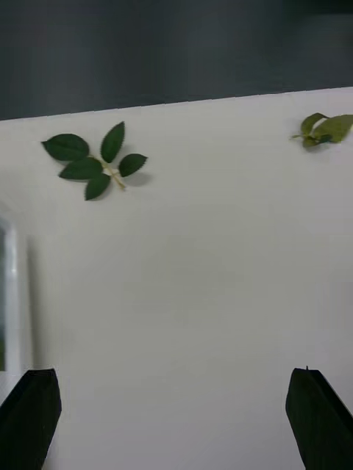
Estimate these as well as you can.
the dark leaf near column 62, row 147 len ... 63 mm
